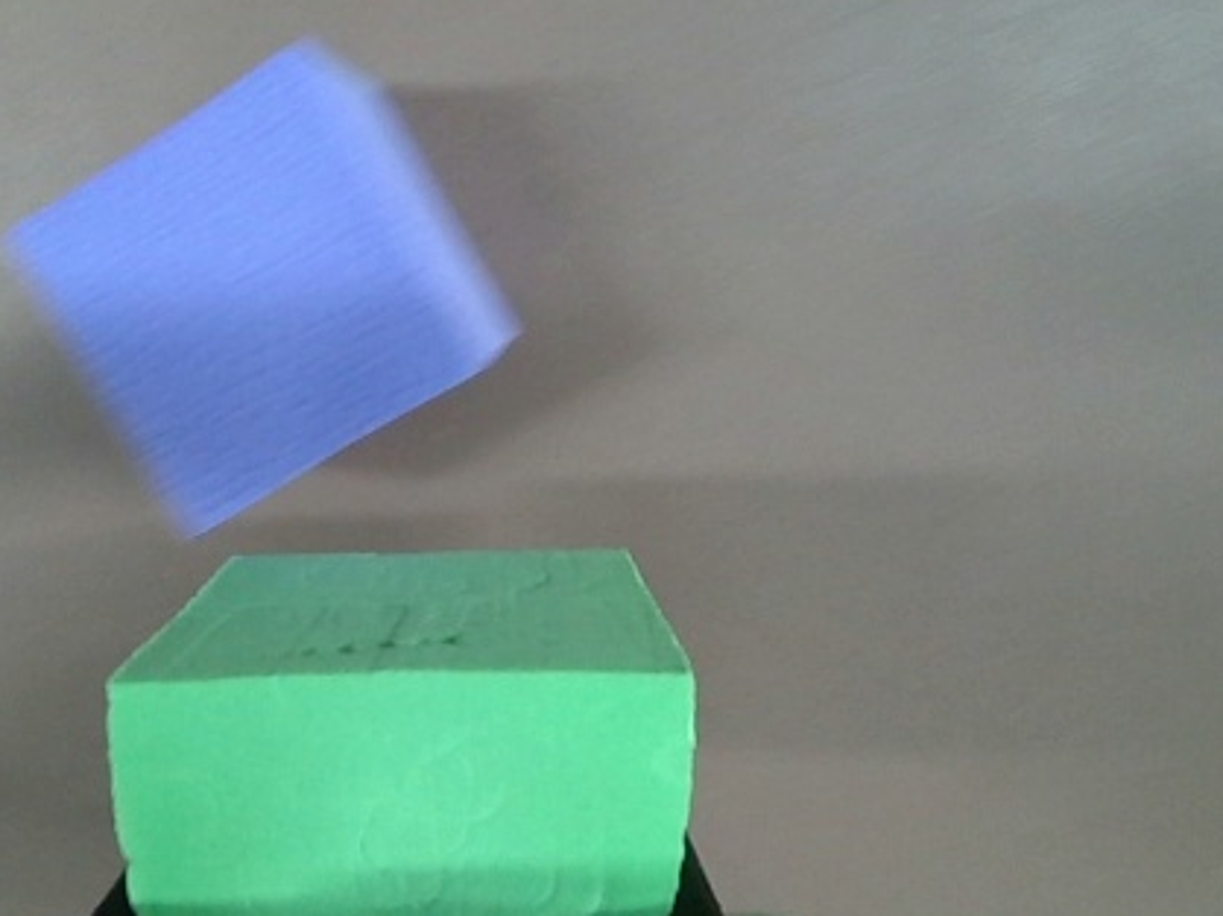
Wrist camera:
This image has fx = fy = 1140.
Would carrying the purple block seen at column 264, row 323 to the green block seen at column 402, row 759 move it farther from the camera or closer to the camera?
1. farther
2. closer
2. closer
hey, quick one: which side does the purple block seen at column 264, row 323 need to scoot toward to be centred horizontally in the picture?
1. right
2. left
1. right
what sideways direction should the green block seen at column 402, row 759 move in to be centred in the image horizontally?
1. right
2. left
1. right
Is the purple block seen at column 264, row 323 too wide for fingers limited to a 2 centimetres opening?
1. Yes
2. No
1. Yes
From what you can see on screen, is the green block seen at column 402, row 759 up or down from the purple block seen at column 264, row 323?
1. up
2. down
2. down
